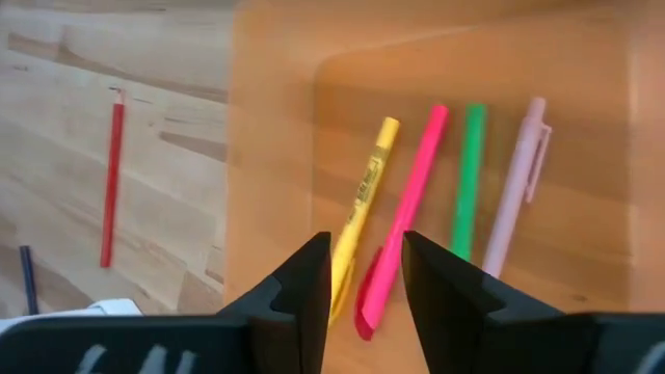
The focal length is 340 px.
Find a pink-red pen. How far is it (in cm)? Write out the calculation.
Pixel: (379, 276)
Endpoints: (359, 335), (438, 106)
Span in the image = sqrt((438 - 359)^2 + (335 - 106)^2) = 242 px
Physical span: about 14.4 cm
Depth = focal length * physical span / span in the image = 340 * 14.4 / 242 = 20.2 cm
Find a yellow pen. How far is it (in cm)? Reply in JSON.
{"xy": [347, 242], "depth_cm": 20.4}
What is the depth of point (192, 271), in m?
0.277
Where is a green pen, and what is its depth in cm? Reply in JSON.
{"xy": [476, 110], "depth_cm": 18.2}
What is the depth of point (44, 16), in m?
0.406
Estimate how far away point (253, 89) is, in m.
0.255
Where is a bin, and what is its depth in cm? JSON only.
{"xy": [345, 62], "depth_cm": 22.0}
